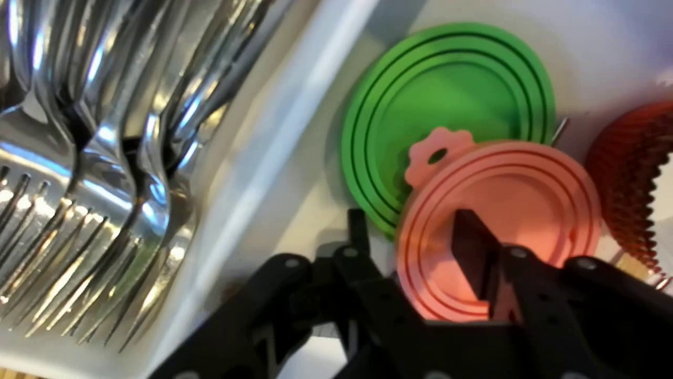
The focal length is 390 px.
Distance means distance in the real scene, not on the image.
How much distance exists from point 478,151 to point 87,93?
0.439 ft

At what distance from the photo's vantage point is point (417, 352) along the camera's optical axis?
7.5cm

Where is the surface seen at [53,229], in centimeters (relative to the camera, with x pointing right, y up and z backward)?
(-9.4, -1.2, -12.6)

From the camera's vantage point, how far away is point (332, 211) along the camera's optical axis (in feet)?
0.522

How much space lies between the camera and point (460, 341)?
0.089 metres

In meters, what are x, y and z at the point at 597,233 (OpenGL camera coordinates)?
(0.112, -0.019, -0.167)

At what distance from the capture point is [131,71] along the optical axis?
0.396ft

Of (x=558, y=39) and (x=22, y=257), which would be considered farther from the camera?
(x=558, y=39)

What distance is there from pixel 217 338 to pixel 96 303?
7.5 centimetres

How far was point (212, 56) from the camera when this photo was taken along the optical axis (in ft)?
0.407

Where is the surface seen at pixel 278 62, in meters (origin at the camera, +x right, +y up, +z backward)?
(-0.021, 0.044, -0.133)

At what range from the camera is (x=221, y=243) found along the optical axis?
119 mm

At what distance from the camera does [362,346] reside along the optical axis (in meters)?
0.097

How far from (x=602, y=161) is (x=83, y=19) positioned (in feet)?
0.634

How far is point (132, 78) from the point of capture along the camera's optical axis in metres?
0.121

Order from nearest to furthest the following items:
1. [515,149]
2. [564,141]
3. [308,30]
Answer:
1. [308,30]
2. [515,149]
3. [564,141]

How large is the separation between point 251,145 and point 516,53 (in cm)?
10.2

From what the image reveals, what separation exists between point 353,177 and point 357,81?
0.035m

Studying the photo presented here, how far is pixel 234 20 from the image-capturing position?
0.398ft

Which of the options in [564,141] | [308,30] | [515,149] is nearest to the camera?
[308,30]

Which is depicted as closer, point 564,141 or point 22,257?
point 22,257

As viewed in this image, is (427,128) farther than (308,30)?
Yes
